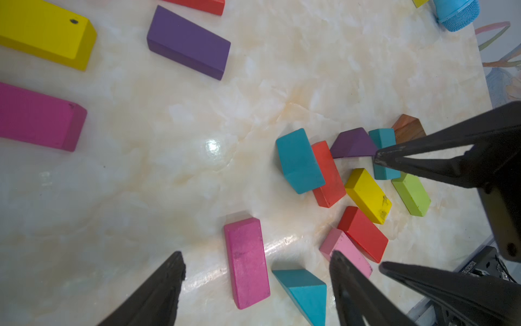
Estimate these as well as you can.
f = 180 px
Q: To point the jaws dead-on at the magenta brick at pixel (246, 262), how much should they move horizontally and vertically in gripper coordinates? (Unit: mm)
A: left 9 mm, down 48 mm
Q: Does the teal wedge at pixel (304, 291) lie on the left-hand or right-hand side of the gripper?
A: right
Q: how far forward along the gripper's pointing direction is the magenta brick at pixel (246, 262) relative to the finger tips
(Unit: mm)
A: approx. 34 mm
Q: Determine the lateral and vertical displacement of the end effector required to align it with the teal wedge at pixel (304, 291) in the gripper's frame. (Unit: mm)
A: right 38 mm, down 68 mm
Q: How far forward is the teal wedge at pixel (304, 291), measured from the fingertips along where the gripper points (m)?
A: approx. 0.024 m
